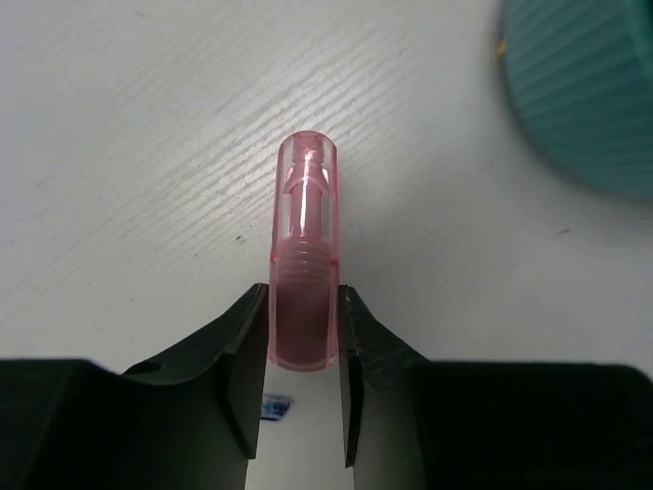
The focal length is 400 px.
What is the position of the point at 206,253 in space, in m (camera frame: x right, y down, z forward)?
(-0.057, 0.002, 0.205)

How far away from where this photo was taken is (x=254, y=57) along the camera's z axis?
191 mm

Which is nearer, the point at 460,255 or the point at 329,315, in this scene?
the point at 329,315

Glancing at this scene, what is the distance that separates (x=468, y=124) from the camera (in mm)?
194

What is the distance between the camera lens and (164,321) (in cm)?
21.0

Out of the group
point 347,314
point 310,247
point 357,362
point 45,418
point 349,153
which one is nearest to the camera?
point 45,418

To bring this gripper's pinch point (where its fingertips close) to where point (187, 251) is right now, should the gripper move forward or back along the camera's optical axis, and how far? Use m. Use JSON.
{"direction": "forward", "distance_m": 0.055}

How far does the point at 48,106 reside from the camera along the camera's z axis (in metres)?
0.195

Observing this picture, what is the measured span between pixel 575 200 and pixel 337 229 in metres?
0.132

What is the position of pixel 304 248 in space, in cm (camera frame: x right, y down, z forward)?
(-0.5, 0.0, 13.9)

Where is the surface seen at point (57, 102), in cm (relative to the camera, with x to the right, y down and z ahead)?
(-12.9, -7.2, 19.5)

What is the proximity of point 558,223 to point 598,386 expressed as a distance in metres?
0.195

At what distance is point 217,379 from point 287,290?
0.227 feet

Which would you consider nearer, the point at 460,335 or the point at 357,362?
the point at 357,362

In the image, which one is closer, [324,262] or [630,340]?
[324,262]

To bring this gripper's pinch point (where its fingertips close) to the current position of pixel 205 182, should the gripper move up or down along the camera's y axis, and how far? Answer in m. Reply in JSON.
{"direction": "up", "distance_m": 0.050}

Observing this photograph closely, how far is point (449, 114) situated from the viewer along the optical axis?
19.3 centimetres

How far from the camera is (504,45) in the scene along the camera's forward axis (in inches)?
6.63

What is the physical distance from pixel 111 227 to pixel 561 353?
243 mm

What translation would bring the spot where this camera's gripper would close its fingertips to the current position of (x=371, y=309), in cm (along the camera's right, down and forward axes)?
(3.3, 1.5, 5.8)

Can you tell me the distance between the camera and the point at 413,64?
190mm

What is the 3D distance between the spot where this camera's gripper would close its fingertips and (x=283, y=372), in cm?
8.1

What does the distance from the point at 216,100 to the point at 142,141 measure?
0.139ft

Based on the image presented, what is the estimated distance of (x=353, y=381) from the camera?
0.209 ft

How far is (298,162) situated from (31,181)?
0.494 ft

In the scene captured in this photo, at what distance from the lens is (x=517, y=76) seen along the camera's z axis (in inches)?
6.25

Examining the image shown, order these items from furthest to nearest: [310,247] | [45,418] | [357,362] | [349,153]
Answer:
[349,153] > [310,247] > [357,362] > [45,418]
